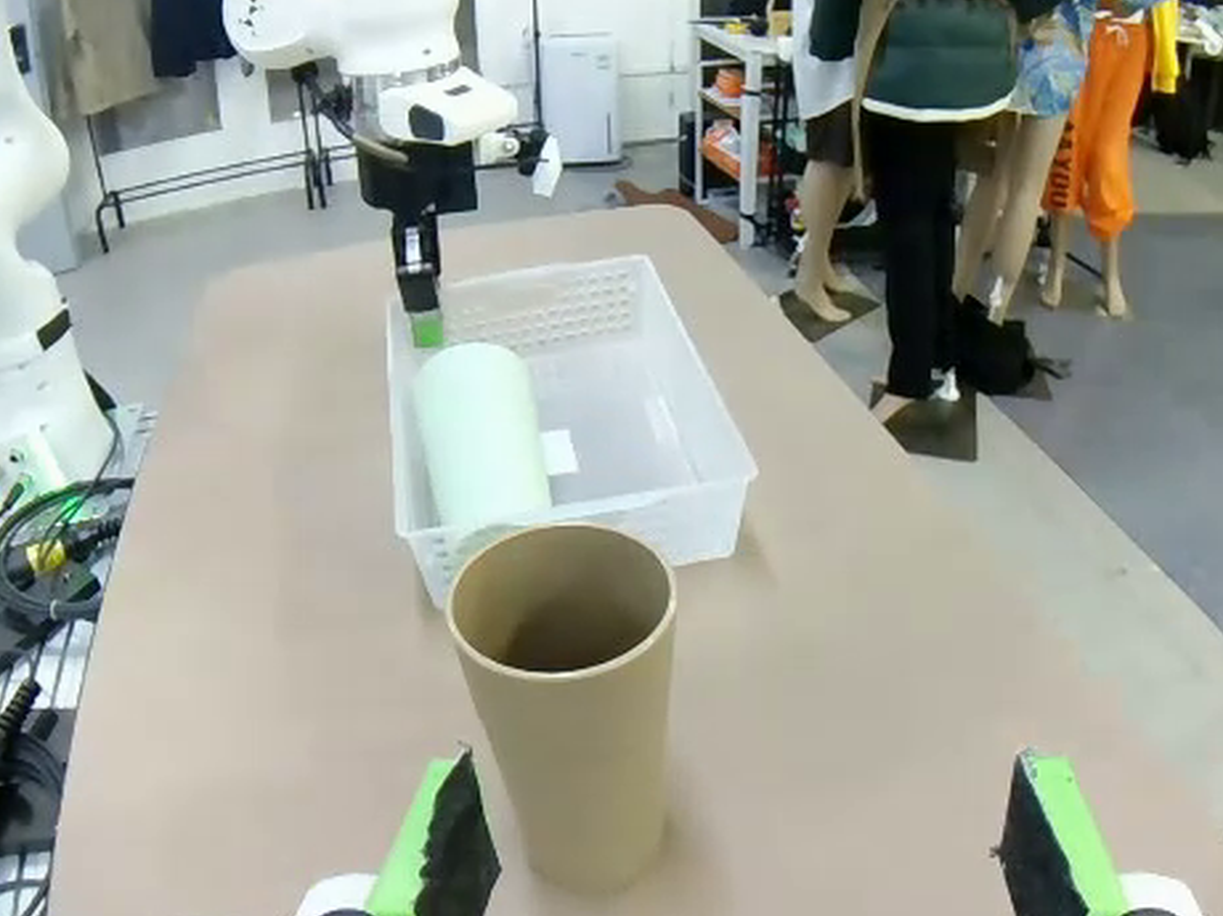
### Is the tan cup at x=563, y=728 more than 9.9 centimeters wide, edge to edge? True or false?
False.

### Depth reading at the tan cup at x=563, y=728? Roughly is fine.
34 centimeters.

